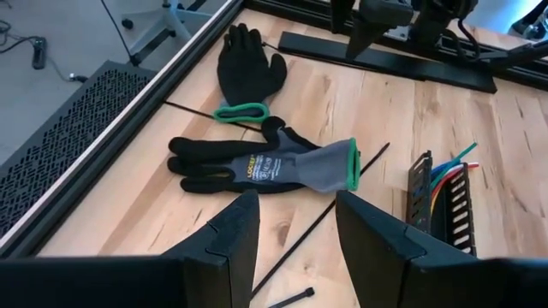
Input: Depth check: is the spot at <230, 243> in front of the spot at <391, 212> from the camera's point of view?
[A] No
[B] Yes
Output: B
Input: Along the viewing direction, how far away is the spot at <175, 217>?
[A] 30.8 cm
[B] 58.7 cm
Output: A
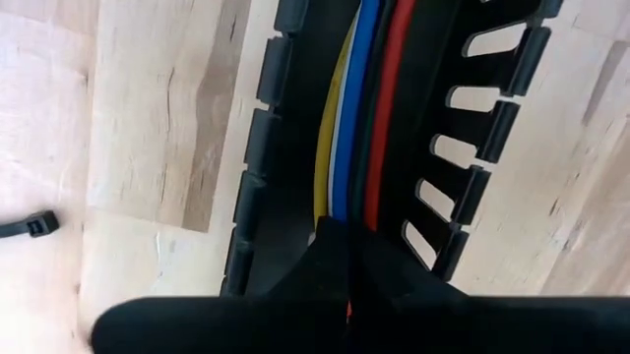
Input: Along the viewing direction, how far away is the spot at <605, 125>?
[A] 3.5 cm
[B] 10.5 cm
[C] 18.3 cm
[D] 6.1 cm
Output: B
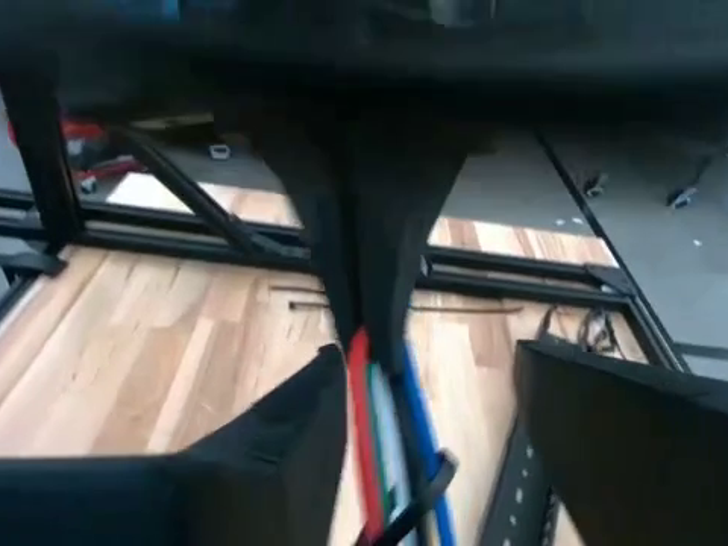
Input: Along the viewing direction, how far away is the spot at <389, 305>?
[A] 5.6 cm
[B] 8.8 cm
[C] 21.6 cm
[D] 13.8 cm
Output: D
